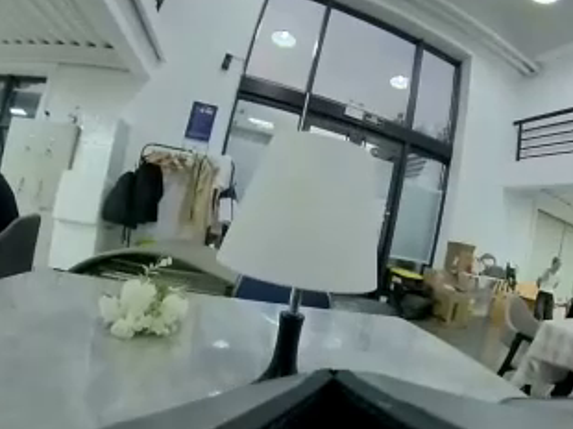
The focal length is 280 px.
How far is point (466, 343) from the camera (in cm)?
283.8
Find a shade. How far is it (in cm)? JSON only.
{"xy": [307, 215], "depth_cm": 29.3}
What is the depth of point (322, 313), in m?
0.846
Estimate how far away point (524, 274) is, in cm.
451.7
